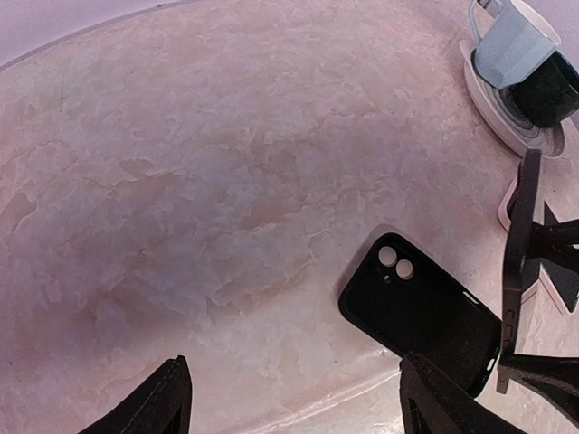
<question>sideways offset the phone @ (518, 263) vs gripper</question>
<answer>right: 7cm</answer>
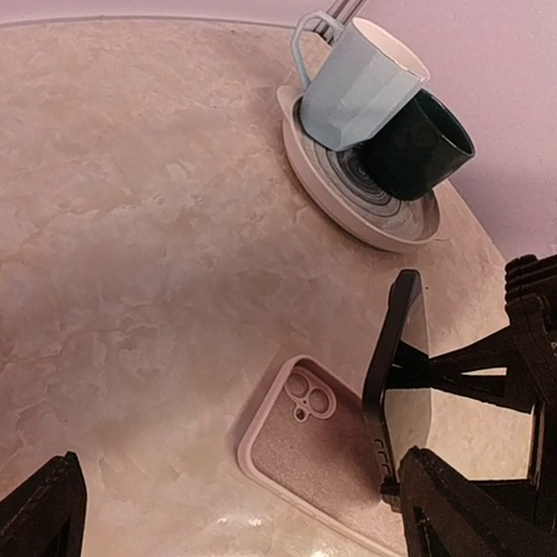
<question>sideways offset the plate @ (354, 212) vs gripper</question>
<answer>right: 9cm</answer>
